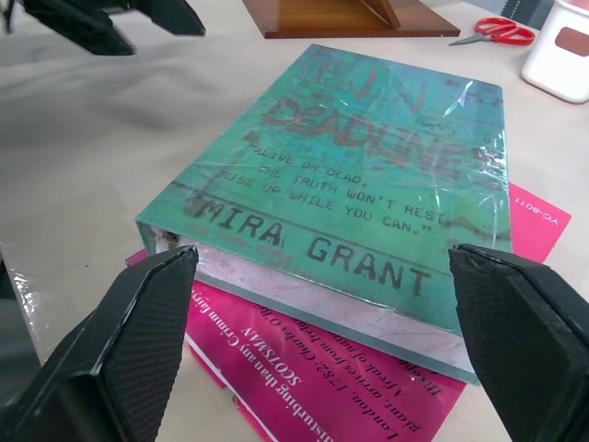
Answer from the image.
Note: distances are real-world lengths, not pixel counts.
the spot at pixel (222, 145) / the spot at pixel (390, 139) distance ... 9.7 centimeters
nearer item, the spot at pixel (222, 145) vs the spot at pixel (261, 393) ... the spot at pixel (261, 393)
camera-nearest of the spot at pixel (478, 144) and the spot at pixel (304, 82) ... the spot at pixel (478, 144)
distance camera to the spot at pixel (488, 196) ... 17.8 centimeters
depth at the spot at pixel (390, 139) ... 21.0 centimeters
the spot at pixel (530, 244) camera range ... 20.3 centimeters
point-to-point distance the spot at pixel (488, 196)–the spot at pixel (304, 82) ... 14.4 centimeters
